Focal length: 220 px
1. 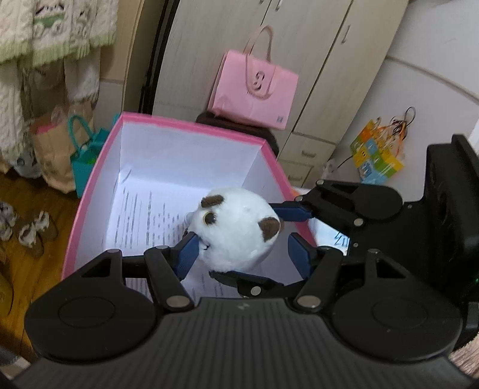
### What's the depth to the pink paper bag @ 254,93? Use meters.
Approximately 0.819 m

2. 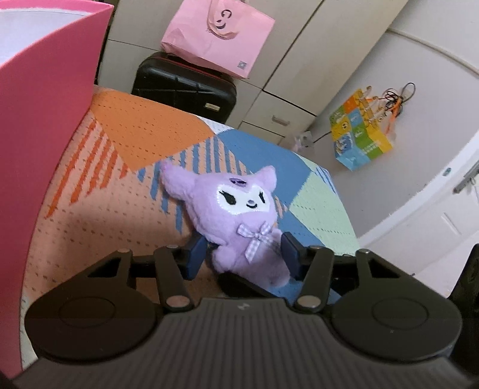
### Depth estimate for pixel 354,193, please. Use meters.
Approximately 0.762 m

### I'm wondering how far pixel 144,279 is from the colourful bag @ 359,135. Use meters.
Approximately 0.752 m

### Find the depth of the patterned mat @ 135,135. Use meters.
Approximately 0.195 m

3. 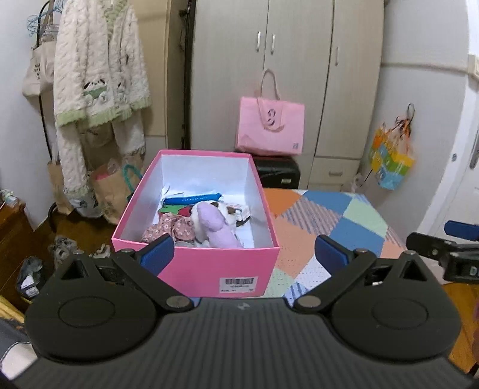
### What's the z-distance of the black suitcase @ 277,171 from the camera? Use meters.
Approximately 1.026 m

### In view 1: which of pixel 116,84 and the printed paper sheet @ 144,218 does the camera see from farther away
Pixel 116,84

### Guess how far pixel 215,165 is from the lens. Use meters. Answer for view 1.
Approximately 0.325 m

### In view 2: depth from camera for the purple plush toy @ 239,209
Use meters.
Approximately 0.153 m

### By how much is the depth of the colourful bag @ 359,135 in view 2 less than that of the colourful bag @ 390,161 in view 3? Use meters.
0.169 m

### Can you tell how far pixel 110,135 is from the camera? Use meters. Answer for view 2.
Approximately 0.179 m

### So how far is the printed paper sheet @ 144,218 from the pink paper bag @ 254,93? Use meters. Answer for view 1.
Approximately 0.703 m

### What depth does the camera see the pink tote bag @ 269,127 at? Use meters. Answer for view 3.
Approximately 1.026 m

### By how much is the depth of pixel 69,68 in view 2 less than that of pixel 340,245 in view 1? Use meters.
0.222 m

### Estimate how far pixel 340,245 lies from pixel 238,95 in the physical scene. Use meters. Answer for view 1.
Approximately 0.675 m

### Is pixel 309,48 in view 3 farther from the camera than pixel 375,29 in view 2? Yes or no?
Yes

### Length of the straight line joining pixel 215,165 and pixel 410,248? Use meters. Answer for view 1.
Approximately 0.270 m

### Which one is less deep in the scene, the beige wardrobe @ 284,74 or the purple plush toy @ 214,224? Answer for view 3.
The purple plush toy

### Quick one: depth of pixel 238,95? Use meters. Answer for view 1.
Approximately 0.807 m

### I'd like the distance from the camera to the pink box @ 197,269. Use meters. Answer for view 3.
Approximately 0.255 m

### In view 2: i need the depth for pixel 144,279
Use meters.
Approximately 0.122 m

